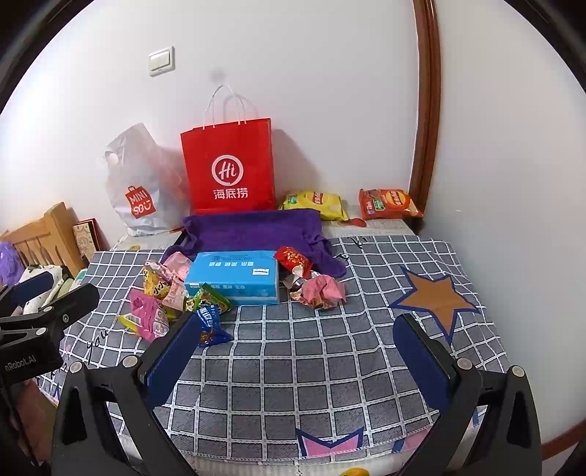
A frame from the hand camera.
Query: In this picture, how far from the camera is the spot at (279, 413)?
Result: Roughly 22.0cm.
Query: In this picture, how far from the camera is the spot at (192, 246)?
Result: Roughly 48.2cm.
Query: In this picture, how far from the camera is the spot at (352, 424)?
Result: Roughly 20.4cm.
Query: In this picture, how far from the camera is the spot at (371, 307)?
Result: Roughly 35.3cm.
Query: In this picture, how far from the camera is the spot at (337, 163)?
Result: Roughly 64.9cm.
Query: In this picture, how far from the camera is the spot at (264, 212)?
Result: Roughly 58.7cm.
